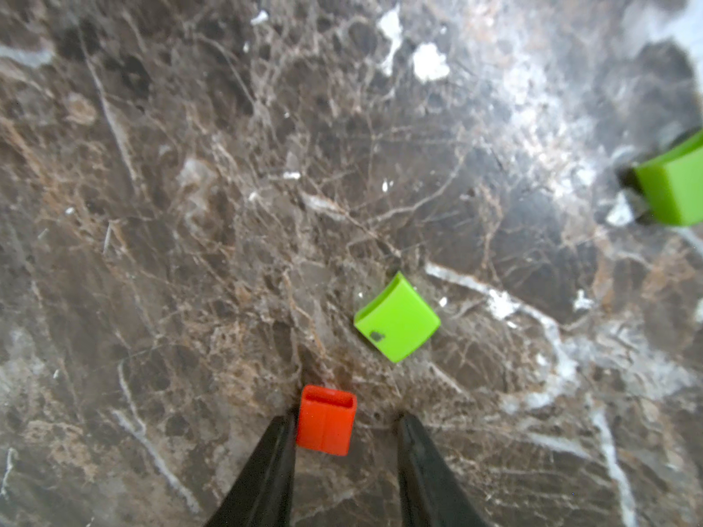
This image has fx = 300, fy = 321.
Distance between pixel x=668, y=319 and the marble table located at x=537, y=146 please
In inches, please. Estimated: 2.4 in.
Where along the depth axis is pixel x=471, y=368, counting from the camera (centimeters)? About 9.2 cm.
